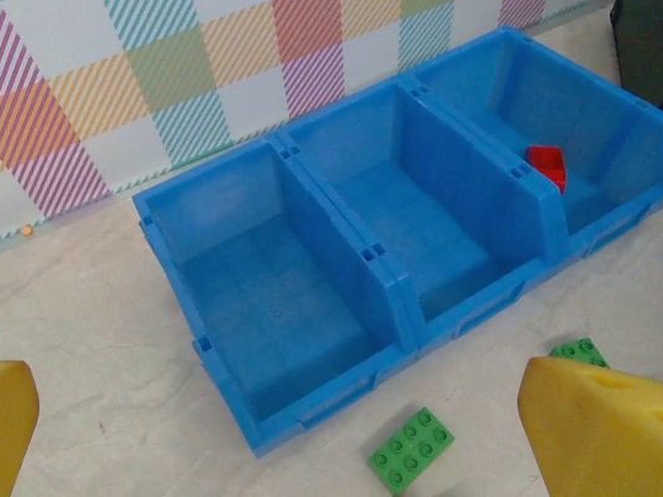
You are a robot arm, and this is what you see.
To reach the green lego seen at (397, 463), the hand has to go right.
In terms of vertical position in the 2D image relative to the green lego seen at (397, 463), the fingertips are further up.
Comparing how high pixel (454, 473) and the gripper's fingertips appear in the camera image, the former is lower.
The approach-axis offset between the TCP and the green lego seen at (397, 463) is 18 centimeters.
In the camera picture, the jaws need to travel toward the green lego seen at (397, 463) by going down.
